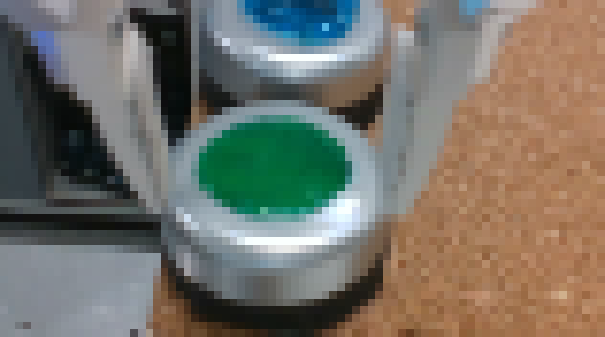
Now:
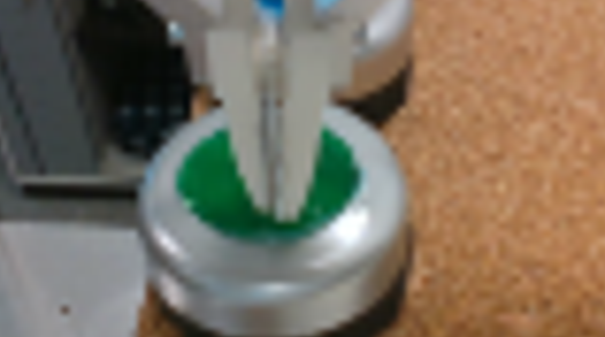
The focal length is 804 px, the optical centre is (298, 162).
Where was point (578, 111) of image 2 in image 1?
[527, 127]
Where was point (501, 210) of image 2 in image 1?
[462, 206]
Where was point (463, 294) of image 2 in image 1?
[432, 274]
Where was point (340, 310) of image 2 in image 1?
[333, 280]
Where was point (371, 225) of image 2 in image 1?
[362, 209]
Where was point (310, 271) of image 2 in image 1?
[308, 246]
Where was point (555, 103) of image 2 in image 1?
[507, 119]
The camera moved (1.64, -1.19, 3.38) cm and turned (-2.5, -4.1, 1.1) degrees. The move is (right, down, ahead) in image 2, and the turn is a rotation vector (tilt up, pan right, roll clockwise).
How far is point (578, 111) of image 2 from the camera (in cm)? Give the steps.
Same point in image 1: (527, 127)
Lens distortion: small
Without the rotation = (527, 127) rotated by (2.5, 4.1, -1.1) degrees = (590, 85)
Disparity in y = 85 - 111 = -26 px
Pixels from centre = 85 - 162 = -77 px
Depth = (focal length * move down - pixels from centre * move ahead) / disparity = (804 * (-1.19) - (-77) * 3.38) / (-26) = (-956.76 - (-260.26)) / (-26) = -696.5 / (-26) = 26.8 cm
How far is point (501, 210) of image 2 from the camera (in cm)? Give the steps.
Same point in image 1: (462, 206)
Lens distortion: small
Without the rotation = (462, 206) rotated by (2.5, 4.1, -1.1) degrees = (523, 168)
Disparity in y = 168 - 210 = -42 px
Pixels from centre = 168 - 162 = 6 px
Depth = (focal length * move down - pixels from centre * move ahead) / disparity = (804 * (-1.19) - 6 * 3.38) / (-42) = (-956.76 - 20.28) / (-42) = -977.04 / (-42) = 23.3 cm
